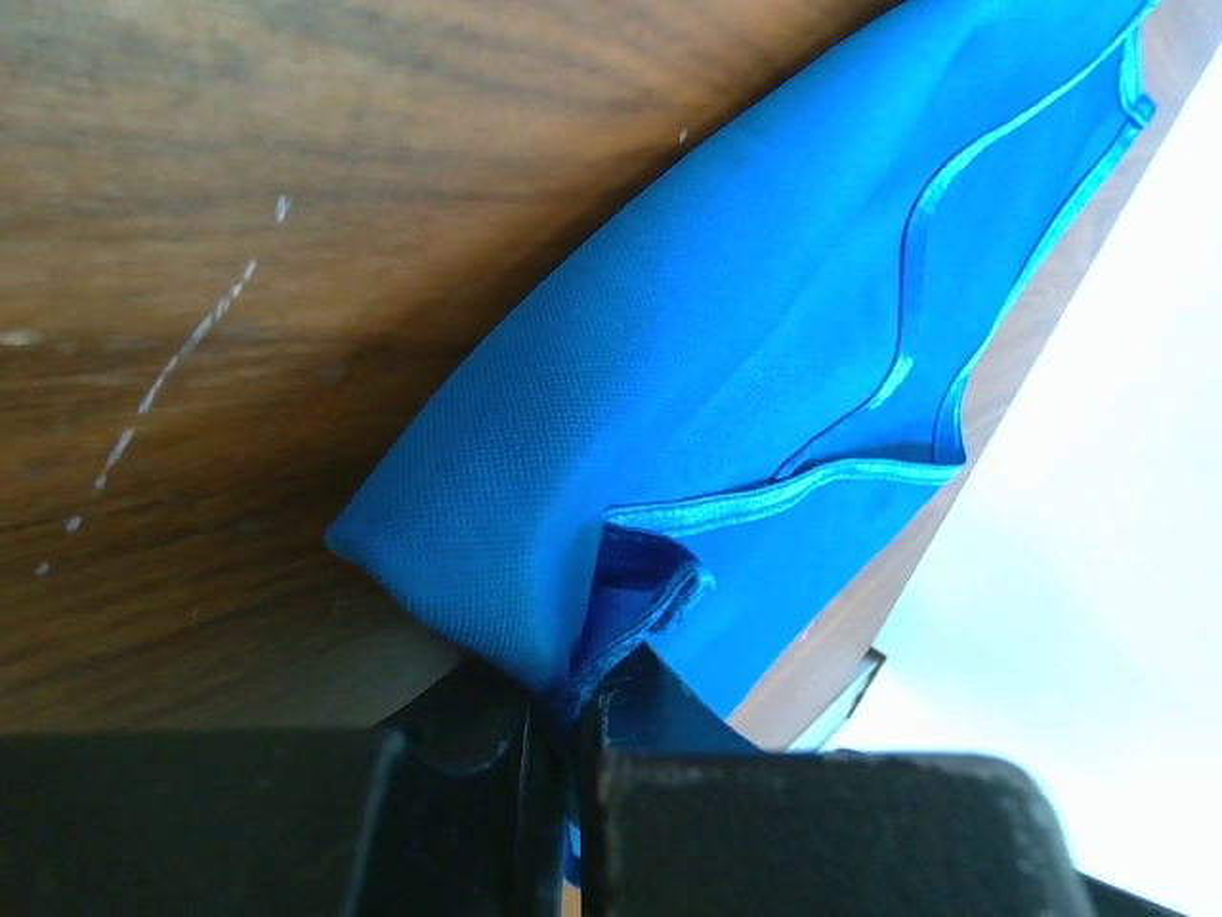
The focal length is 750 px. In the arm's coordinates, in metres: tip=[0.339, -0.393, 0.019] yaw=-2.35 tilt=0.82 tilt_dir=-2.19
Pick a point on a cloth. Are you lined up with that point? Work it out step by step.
Cloth: at (969, 119)
Where the gripper would land if it went straight down: (559, 570)
Gap right in the picture ≈ 0.141 m
Gap up in the picture ≈ 0.059 m
Picture right, in the arm's axes = (cos(yaw), sin(yaw)) = (cos(-2.35), sin(-2.35)) = (-0.703, -0.711)
Picture up, in the arm's axes = (-sin(yaw), cos(yaw)) = (0.711, -0.703)
Move = gap right × picture right + gap up × picture up = 0.141 × (-0.703, -0.711) + 0.059 × (0.711, -0.703) = (-0.057, -0.142) m
Target = tip + move = (0.339, -0.393) + (-0.057, -0.142) = (0.282, -0.535) m
Distance to move = √((-0.057)² + (-0.142)²) = 0.153 m
Lined up (within 0.02 m)? 0.153 ≥ 0.02, so no
